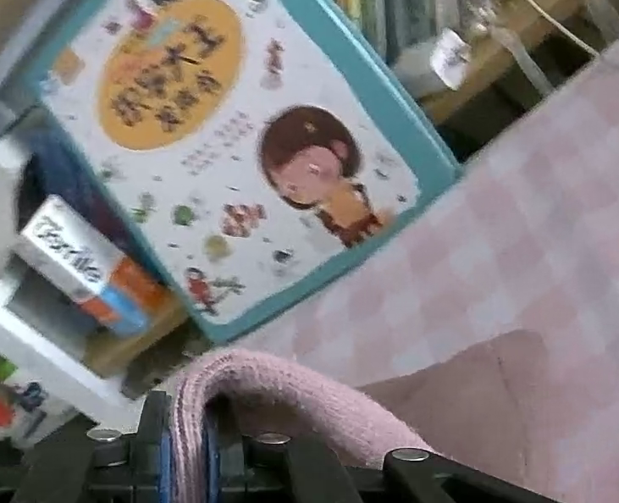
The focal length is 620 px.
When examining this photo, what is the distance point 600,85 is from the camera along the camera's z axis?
1.207 ft

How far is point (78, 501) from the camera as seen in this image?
71 millimetres

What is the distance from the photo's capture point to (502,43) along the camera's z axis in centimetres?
41.9

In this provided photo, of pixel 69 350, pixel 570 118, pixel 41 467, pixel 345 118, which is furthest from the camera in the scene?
pixel 69 350

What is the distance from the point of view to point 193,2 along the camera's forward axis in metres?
0.428

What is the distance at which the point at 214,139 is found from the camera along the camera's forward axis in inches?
18.20

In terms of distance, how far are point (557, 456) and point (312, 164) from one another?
27.3 centimetres

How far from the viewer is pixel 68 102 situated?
1.608ft

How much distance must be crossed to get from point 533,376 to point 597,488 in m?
0.068

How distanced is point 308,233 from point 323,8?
161 millimetres

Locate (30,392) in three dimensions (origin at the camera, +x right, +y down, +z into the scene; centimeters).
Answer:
(-32.5, 16.9, 68.5)

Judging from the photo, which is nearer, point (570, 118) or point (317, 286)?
point (570, 118)

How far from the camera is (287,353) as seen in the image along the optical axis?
17.61 inches

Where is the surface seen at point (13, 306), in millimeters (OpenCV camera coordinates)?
(-293, 56, 582)

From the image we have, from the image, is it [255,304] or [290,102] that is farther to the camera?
[255,304]

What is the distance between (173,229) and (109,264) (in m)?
0.108

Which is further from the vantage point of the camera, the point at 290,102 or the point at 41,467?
the point at 290,102

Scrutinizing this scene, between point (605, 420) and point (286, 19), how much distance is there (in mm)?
319

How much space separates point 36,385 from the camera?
0.677 metres

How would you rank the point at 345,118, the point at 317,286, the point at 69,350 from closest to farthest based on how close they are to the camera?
the point at 345,118 → the point at 317,286 → the point at 69,350

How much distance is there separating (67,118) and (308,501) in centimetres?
48.7

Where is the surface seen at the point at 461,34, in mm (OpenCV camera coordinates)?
(120, -162, 454)

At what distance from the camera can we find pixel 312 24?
41.1cm
